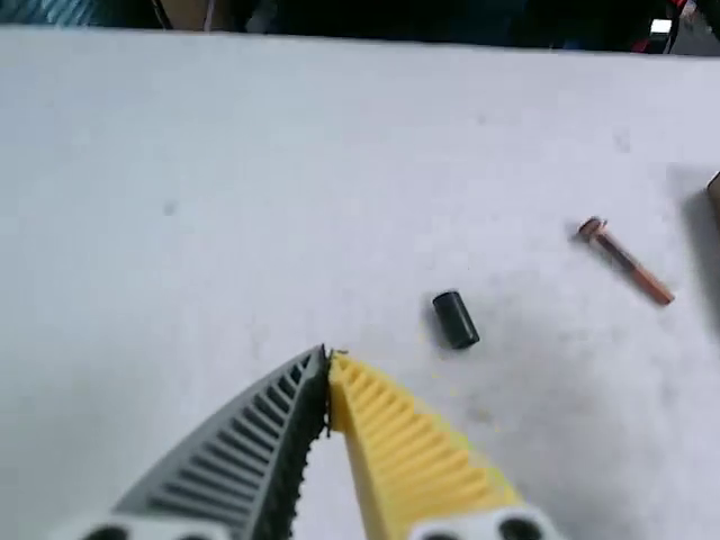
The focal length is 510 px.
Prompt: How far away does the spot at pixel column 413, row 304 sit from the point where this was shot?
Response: Somewhere near 32.5 cm.

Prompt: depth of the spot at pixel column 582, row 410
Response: Its depth is about 29.1 cm.

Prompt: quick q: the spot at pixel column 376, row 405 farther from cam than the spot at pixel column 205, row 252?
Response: no

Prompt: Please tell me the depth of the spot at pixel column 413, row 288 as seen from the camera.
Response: Roughly 33.2 cm from the viewpoint.

